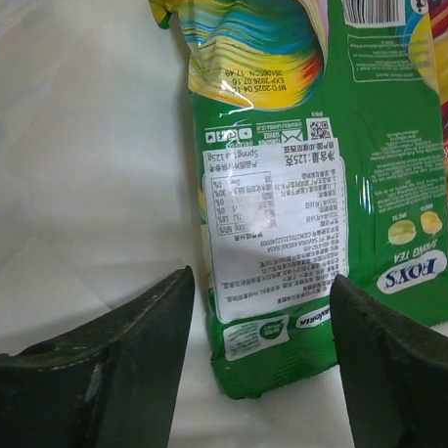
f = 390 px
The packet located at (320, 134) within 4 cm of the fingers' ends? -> No.
